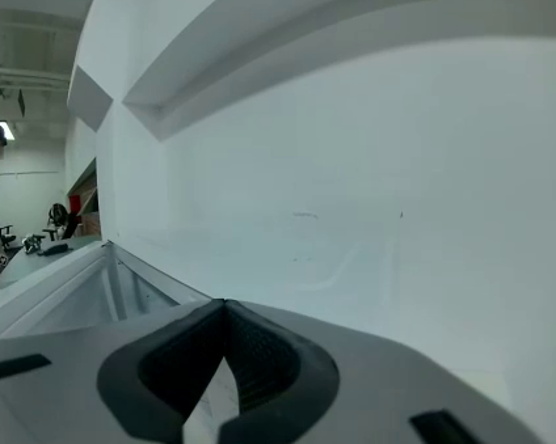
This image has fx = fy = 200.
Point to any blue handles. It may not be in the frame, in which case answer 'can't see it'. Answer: can't see it
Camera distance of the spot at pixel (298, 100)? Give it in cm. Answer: roughly 37.2 centimetres
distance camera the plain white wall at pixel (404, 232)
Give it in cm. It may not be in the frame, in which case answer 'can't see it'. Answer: roughly 32.4 centimetres
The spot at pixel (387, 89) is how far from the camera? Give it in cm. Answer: roughly 29.2 centimetres
